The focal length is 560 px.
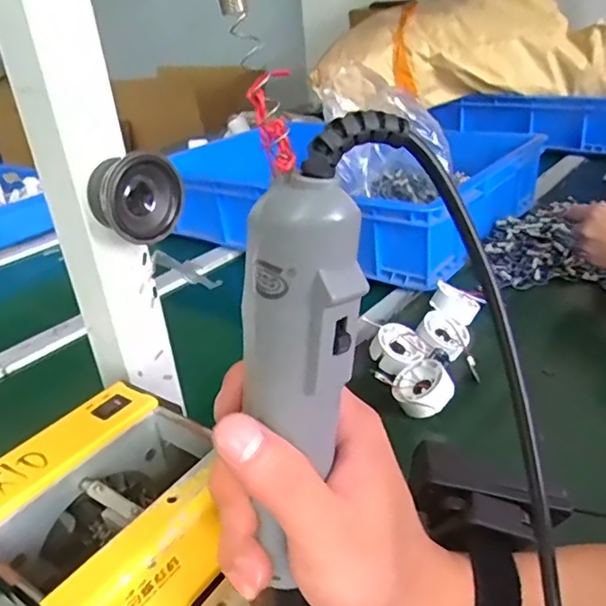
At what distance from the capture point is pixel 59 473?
1.000 ft

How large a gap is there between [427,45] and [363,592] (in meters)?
1.301

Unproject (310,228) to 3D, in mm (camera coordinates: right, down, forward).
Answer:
(2, -22, 171)

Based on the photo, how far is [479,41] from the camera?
51.01 inches

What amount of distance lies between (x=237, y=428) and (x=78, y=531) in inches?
7.99

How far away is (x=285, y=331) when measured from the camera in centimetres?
18.3

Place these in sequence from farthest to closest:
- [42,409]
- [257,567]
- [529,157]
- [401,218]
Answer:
[42,409] > [529,157] > [401,218] > [257,567]

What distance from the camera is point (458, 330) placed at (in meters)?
0.605

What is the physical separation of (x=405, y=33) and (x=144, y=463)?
1216 mm

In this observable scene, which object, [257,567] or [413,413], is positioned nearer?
[257,567]

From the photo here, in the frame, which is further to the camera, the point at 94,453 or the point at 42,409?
the point at 42,409

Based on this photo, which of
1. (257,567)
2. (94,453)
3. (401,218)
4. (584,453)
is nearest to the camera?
(257,567)

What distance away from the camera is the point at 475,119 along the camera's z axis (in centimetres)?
134.1

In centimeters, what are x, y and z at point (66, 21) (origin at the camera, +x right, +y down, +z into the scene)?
(-12.8, -15.2, 31.7)

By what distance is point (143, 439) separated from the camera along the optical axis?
355 millimetres

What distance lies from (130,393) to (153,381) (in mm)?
60

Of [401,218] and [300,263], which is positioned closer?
[300,263]

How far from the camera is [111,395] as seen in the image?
1.176ft

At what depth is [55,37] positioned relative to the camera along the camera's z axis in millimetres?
314

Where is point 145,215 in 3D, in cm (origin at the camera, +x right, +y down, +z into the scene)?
(-9.6, -5.3, 35.1)

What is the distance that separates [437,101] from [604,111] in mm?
379

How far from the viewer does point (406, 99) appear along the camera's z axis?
32.35 inches

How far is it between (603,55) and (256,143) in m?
0.783
